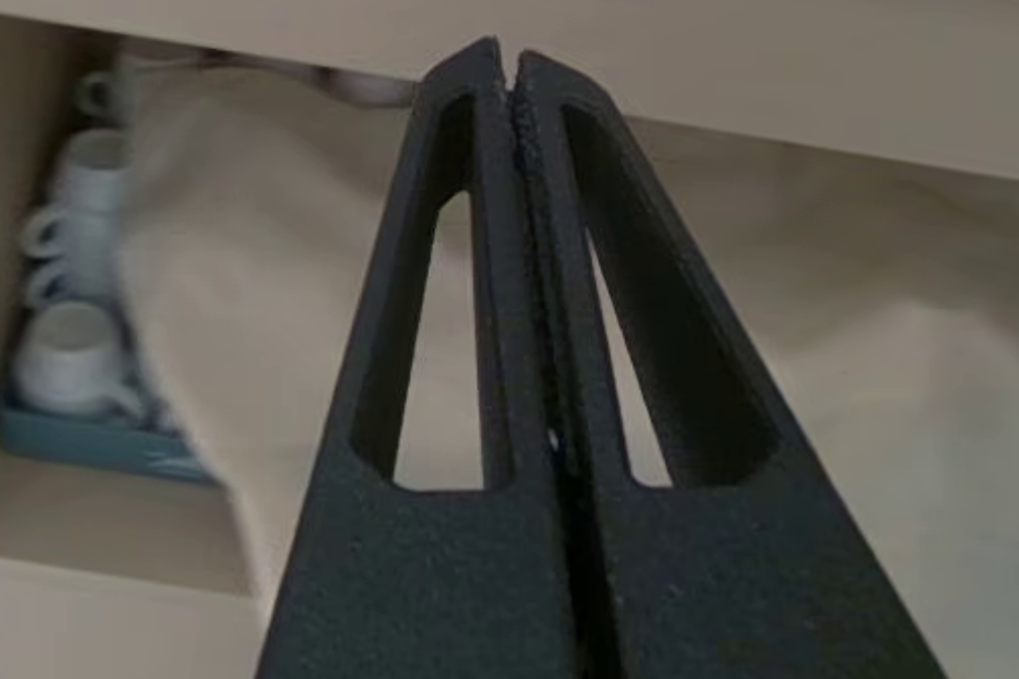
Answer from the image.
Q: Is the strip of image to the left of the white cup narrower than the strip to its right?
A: yes
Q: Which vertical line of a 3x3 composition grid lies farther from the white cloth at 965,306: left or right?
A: left
